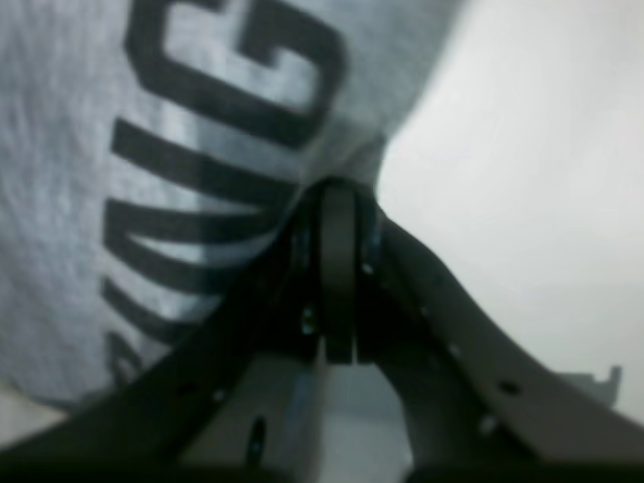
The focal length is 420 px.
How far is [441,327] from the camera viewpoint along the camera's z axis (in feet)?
0.21

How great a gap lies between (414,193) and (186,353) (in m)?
0.07

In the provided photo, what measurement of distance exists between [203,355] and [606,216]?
108 mm

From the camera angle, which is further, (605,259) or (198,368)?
(605,259)

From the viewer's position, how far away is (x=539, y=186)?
0.357ft

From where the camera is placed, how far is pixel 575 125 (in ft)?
0.34

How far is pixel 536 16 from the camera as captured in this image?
0.10 meters

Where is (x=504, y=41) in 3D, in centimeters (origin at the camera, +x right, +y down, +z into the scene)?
(4.6, -5.0, 10.0)

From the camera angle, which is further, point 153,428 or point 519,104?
point 519,104

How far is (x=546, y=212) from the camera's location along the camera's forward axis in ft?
0.36

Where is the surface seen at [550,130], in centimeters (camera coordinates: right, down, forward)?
(6.0, -2.9, 10.4)

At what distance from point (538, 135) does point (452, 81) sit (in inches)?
1.07

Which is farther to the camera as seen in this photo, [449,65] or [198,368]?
[449,65]

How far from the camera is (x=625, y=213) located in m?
0.11

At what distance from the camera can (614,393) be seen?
0.12 m

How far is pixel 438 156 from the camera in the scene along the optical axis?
11.1 cm

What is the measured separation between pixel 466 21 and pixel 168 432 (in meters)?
0.11

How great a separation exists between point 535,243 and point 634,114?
42 mm

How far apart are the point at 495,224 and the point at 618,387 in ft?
0.22

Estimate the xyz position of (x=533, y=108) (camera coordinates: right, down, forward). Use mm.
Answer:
(55, -35, 104)

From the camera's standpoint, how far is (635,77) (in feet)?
0.32
